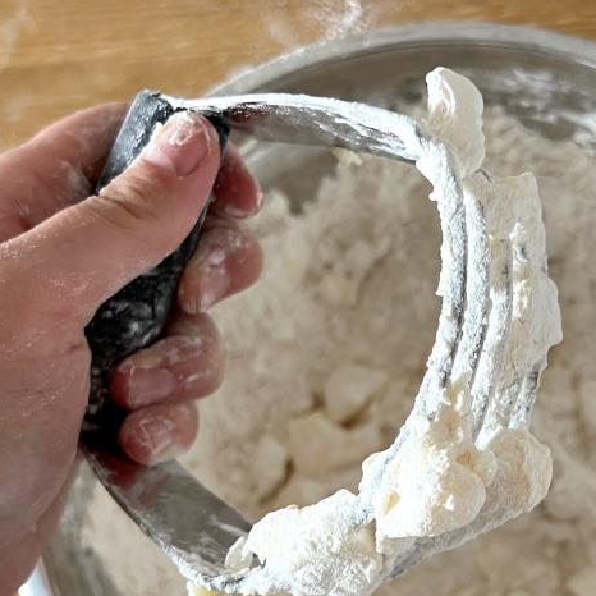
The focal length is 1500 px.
Input: How broad is the pastry cutter? Use mm.
Output: 138 millimeters
Input: Estimate the actual length of the pastry cutter handle at (147,288). Use mm.
Output: 107 millimeters
Input: What distance is the pastry cutter from the camera at? Use mm.
Output: 457 millimeters
Input: Looking at this photo, what's the depth of the pastry cutter handle at (147,288)? Use mm.
Output: 454 millimeters
